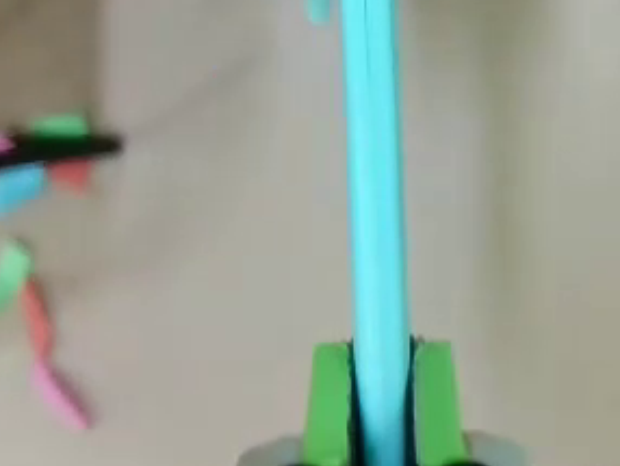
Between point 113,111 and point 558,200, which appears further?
point 113,111

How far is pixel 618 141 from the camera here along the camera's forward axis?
0.346 m

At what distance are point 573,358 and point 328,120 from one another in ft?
0.554

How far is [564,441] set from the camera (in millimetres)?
376

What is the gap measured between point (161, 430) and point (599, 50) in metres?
0.315

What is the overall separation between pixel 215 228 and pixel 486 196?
0.467 ft

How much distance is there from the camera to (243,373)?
1.389ft

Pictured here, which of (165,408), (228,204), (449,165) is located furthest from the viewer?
(165,408)

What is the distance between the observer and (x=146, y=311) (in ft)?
1.430

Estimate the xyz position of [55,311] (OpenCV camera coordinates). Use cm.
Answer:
(-15.3, 4.8, 45.6)

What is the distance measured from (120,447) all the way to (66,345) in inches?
2.73

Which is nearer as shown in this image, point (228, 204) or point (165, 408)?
point (228, 204)

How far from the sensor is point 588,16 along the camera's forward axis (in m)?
0.340

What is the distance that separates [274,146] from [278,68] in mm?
40

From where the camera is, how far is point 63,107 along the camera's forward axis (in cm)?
43.4

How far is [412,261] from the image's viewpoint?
15.15 inches

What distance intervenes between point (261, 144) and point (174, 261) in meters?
0.082

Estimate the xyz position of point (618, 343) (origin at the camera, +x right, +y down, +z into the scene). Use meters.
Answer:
(0.149, 0.056, 0.361)

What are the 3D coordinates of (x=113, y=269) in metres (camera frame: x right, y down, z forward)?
(-0.111, 0.022, 0.438)

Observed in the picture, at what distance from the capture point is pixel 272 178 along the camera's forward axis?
400mm

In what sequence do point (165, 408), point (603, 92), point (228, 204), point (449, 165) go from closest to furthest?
point (603, 92)
point (449, 165)
point (228, 204)
point (165, 408)

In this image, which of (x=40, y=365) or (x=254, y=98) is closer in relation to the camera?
(x=254, y=98)

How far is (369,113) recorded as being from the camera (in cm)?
12.6
